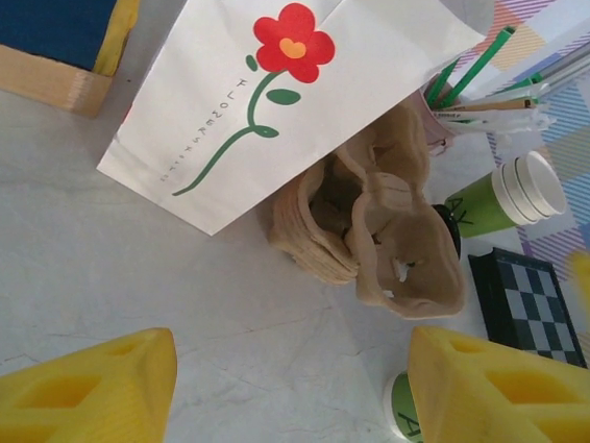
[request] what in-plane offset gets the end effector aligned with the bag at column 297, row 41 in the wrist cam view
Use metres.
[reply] 0.004 meters right, then 0.052 meters up.
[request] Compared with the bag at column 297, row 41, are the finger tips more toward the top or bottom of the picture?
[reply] Bottom.
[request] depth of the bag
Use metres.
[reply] Approx. 0.195 meters.
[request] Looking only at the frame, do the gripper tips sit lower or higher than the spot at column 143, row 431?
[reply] Higher.
